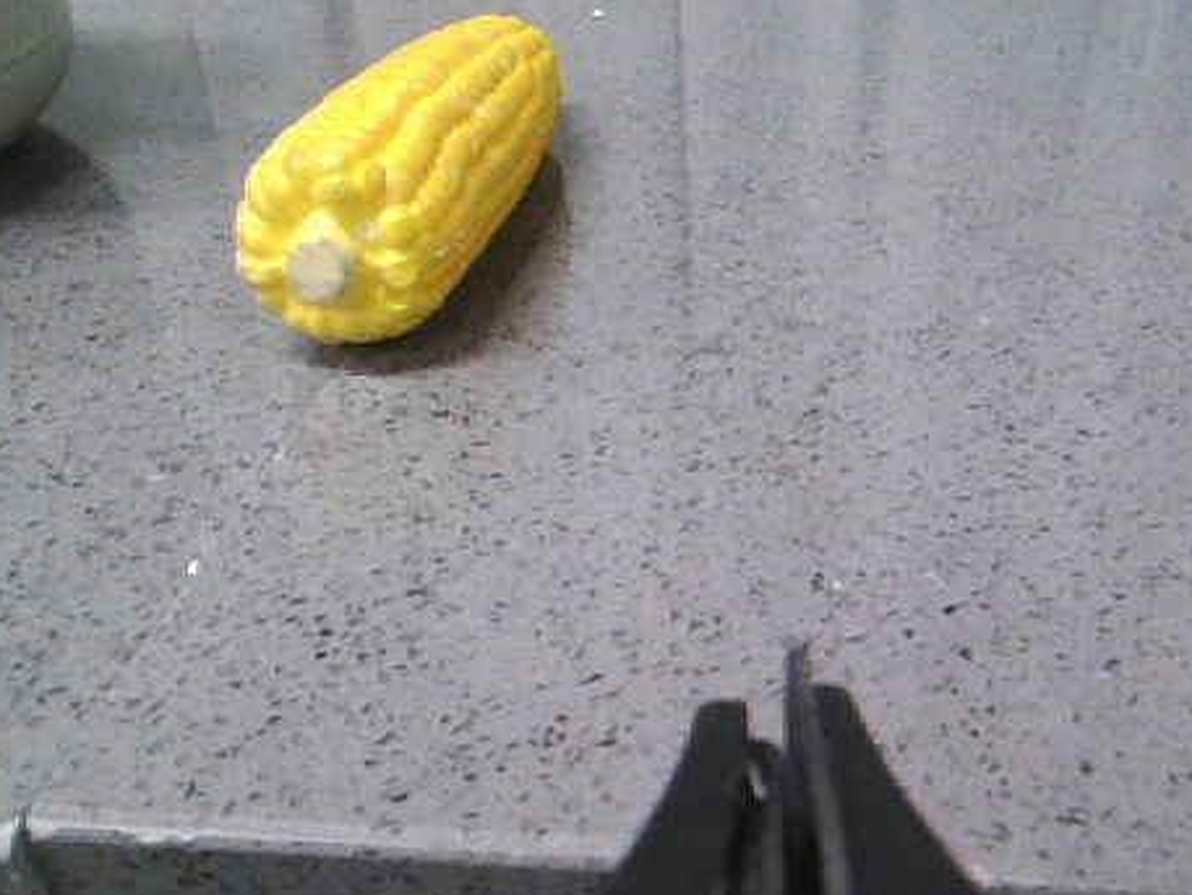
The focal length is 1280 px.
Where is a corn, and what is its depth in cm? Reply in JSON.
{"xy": [402, 176], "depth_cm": 27.4}
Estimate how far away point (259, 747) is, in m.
0.193
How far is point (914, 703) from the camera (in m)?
0.201
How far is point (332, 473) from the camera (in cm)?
25.5
